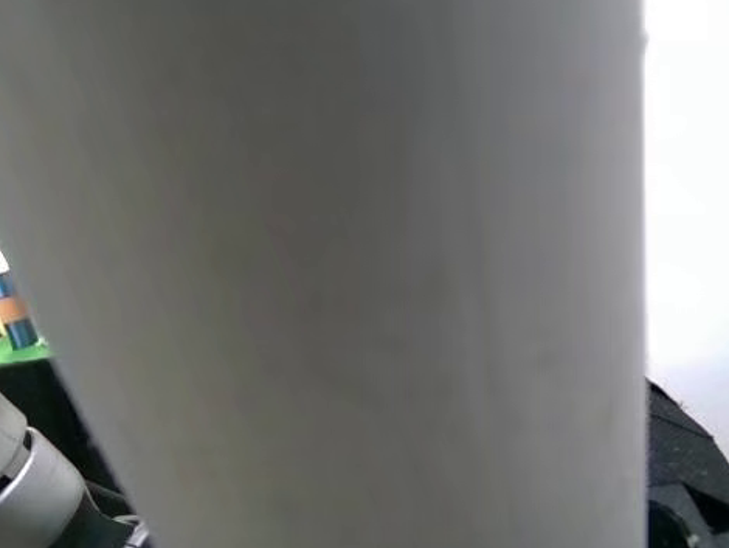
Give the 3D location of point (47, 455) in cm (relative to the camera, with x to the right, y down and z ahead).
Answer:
(-16.0, 9.1, 31.4)

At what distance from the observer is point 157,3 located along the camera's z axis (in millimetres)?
40

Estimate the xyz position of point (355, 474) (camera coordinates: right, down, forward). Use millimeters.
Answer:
(-1, 17, 54)

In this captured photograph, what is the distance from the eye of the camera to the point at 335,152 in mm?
44

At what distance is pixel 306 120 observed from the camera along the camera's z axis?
43 mm

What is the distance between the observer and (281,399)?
5.1cm

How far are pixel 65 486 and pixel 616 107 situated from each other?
339mm

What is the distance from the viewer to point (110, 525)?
326mm

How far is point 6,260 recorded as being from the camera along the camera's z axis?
53mm

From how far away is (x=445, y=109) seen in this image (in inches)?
1.75

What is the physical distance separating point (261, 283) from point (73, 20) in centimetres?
2.1

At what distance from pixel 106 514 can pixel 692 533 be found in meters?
0.348

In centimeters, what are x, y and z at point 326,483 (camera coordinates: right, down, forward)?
(-0.3, 1.8, 5.4)

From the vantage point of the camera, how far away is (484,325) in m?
0.050

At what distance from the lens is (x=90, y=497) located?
1.122 ft

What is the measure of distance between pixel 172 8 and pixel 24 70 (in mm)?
12
